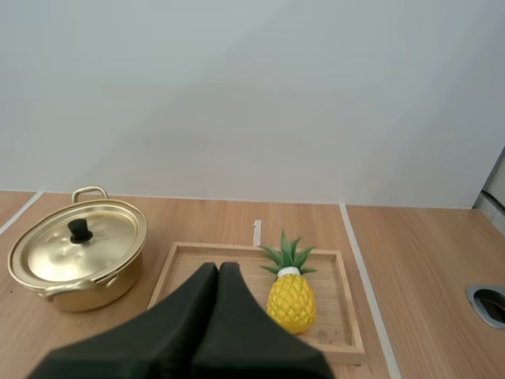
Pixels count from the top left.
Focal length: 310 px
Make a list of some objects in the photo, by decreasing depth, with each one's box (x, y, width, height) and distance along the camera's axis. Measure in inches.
- gold pot: [8, 187, 139, 124], 15.1 in
- wooden tray: [148, 242, 217, 123], 14.7 in
- yellow toy pineapple: [260, 231, 56, 103], 13.5 in

